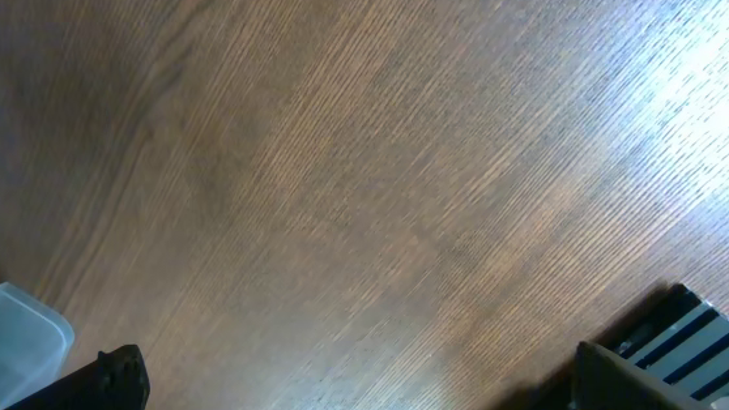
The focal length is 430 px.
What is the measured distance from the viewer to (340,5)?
0.770 ft

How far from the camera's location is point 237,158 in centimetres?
27.1

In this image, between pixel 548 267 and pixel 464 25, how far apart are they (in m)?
0.15

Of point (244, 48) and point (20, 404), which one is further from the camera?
point (244, 48)

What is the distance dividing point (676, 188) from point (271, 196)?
9.45 inches

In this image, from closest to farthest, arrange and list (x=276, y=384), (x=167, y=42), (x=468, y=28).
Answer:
(x=468, y=28), (x=167, y=42), (x=276, y=384)

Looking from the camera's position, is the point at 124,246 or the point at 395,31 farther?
the point at 124,246

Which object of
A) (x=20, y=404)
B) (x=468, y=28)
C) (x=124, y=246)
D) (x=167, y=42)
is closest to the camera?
(x=20, y=404)

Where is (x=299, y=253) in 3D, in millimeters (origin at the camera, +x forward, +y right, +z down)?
(288, -44, 34)

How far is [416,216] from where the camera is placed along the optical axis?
10.58 inches

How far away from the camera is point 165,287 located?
0.31 metres

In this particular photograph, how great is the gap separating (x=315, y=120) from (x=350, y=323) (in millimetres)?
144

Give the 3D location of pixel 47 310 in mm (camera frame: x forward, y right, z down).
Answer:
(333, -259, 86)

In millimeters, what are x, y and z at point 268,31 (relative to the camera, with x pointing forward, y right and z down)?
(244, -55, -100)

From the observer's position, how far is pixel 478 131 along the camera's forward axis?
247 millimetres

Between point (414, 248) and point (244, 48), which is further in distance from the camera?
point (414, 248)

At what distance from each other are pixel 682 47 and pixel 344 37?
0.17 meters

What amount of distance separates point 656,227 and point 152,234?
1.074 feet

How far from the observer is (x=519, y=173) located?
0.25 m

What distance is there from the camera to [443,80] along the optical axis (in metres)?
0.24

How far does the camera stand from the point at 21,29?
0.858ft

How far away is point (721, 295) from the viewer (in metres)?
0.26

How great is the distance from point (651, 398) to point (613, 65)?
8.14 inches
